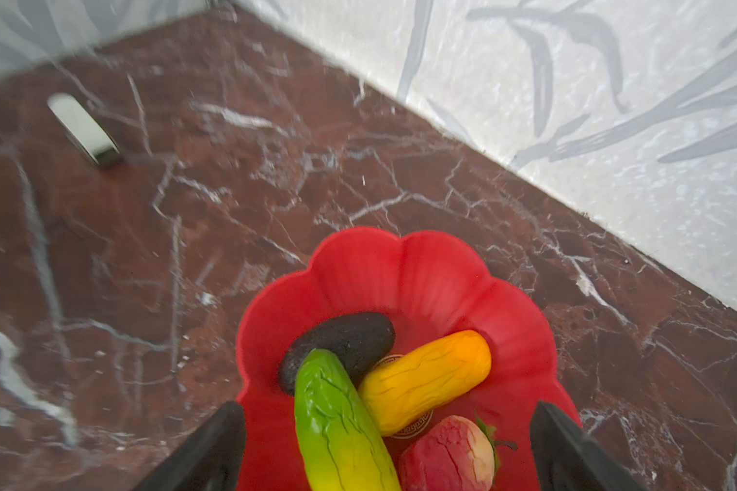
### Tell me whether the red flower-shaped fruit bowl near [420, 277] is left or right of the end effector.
Right.

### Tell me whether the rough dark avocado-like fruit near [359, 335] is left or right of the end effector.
Left.

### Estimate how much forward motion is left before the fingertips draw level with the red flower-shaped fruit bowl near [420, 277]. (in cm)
19.6 cm.

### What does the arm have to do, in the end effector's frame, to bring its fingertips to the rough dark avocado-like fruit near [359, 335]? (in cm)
Left 1.6 cm, down 9.2 cm, forward 12.7 cm.

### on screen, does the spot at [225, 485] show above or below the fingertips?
Below.

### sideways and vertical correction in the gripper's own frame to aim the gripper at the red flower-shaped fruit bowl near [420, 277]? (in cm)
Right 3.7 cm, down 9.0 cm.

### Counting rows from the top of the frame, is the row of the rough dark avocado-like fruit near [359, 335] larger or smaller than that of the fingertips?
Smaller.

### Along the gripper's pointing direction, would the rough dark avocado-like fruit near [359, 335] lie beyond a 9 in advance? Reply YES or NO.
NO.

